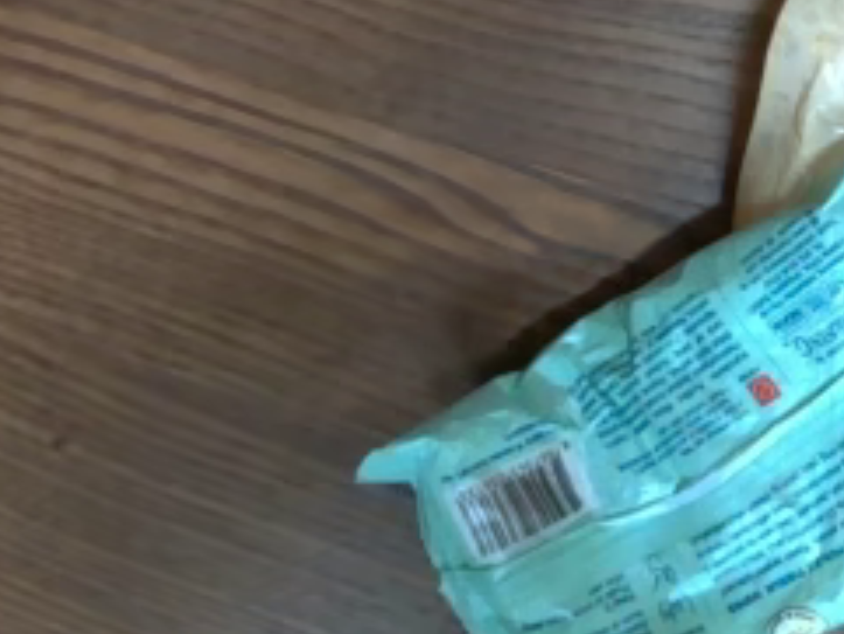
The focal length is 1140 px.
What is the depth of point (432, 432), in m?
0.224
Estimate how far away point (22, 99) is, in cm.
26.7
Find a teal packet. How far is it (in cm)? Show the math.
Pixel: (782, 429)
Endpoints: (627, 296), (830, 624)
Size in pixels = sqrt((830 - 627)^2 + (624 - 296)^2) = 386 px
Actual size ≈ 7.3 cm
Depth = focal length * actual size / size in pixels = 1140 * 7.3 / 386 = 21.6 cm
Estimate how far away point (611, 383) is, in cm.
22.7
